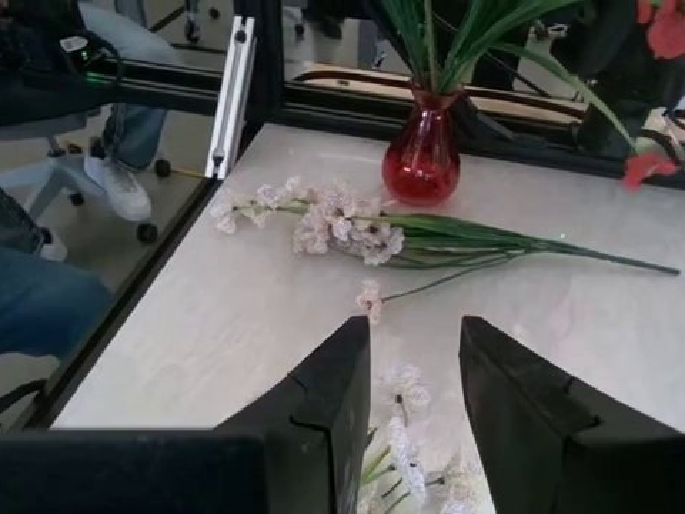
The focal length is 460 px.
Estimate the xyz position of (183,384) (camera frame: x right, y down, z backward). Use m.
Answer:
(-0.093, 0.075, -0.276)

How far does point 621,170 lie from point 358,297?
0.323m

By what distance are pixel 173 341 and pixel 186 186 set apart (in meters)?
1.608

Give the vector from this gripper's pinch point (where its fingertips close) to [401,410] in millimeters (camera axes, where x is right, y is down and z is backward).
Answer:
(14, 63, -137)

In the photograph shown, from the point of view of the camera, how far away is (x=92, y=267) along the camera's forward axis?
4.889 feet

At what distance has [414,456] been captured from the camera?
0.209 meters

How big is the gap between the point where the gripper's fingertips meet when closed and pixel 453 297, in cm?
23.0

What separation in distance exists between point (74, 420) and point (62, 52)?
424 mm

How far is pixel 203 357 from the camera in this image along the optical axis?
0.950 ft

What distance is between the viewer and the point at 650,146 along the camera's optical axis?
0.452 metres

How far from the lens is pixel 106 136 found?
4.522 feet

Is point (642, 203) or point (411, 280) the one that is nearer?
point (411, 280)

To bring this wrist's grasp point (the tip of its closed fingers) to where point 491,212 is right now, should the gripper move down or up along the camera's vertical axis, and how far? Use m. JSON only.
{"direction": "up", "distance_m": 0.059}

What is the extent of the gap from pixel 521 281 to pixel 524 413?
11.67 inches

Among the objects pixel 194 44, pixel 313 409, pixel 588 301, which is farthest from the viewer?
pixel 194 44

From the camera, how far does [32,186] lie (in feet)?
5.292

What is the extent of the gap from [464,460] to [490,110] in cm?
41.3

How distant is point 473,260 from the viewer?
35.2cm

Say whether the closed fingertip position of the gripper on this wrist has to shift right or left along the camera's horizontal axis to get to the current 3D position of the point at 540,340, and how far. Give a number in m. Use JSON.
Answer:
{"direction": "right", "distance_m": 0.117}

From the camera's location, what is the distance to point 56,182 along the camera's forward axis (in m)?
1.620

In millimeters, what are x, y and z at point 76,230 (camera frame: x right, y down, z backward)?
(-896, -89, -1613)

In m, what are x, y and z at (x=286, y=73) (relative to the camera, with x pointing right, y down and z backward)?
(-0.059, -0.193, -0.491)

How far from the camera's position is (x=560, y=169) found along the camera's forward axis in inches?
18.01

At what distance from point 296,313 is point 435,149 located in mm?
174

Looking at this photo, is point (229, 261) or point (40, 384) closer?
point (40, 384)

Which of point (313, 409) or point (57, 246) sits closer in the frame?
point (313, 409)

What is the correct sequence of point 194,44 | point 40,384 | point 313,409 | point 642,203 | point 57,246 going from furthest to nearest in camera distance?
point 194,44, point 57,246, point 642,203, point 40,384, point 313,409
